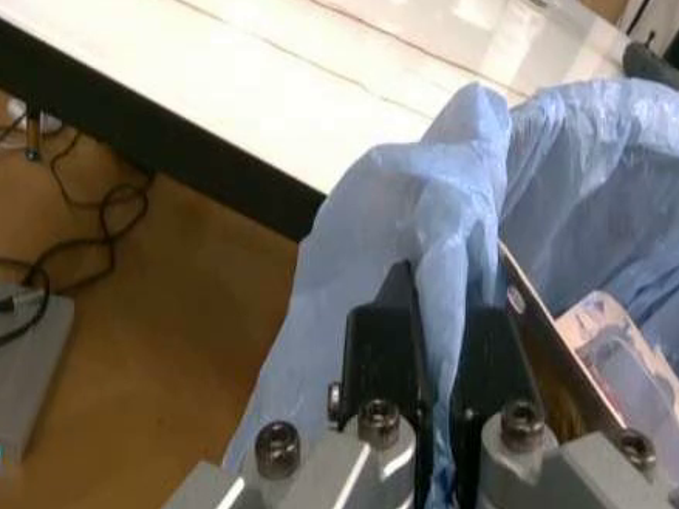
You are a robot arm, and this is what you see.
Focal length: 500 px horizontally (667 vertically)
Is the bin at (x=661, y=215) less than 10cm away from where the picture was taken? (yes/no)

No

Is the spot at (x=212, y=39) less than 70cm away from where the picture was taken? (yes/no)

Yes

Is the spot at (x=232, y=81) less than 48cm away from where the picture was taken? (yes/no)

Yes

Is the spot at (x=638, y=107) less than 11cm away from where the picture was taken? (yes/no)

No

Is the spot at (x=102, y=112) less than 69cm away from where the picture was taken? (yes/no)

Yes

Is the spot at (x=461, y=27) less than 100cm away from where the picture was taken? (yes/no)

Yes

